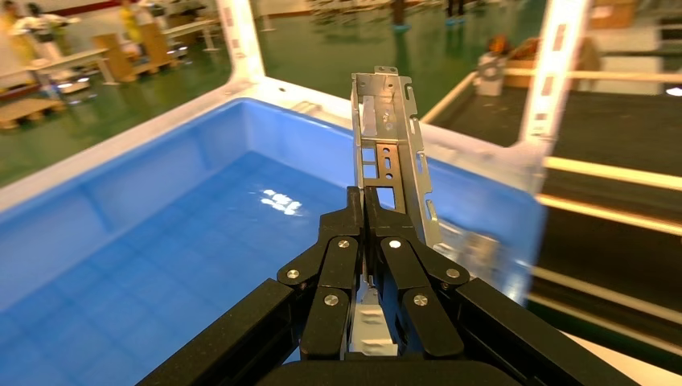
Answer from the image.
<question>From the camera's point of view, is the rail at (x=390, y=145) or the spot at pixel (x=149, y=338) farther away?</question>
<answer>spot at pixel (x=149, y=338)</answer>
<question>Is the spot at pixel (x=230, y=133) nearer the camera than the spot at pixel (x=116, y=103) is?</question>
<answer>Yes</answer>
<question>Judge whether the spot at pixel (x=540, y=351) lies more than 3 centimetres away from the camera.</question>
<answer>Yes</answer>
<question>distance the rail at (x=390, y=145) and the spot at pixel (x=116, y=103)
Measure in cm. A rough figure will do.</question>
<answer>394</answer>
